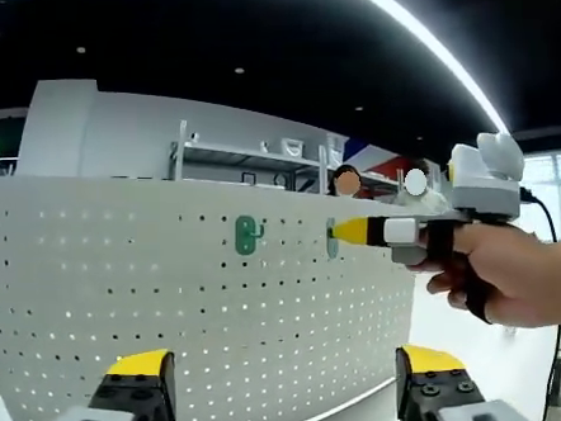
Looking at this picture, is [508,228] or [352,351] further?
[352,351]

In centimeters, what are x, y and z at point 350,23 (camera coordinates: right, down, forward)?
(59.7, -163.0, 185.3)

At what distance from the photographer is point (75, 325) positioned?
0.200 m

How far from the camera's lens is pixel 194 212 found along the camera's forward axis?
27.9cm

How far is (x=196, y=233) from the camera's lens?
27.9 cm

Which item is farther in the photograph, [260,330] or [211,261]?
[260,330]

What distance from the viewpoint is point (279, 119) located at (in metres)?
3.381

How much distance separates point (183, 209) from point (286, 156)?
101.12 inches

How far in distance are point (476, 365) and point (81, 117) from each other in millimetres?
3149

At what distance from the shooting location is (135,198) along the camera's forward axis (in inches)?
9.73

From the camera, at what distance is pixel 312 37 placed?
80.67 inches

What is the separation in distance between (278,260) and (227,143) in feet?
9.370

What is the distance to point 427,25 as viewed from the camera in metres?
1.492

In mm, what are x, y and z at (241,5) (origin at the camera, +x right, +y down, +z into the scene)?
(-303, -1609, 1633)

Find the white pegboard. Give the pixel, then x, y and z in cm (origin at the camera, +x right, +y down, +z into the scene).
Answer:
[127,298], at (-15.9, 8.9, 23.4)

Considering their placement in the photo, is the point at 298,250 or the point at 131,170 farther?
the point at 131,170

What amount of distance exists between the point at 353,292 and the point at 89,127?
9.607ft

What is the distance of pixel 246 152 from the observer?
254.2 centimetres
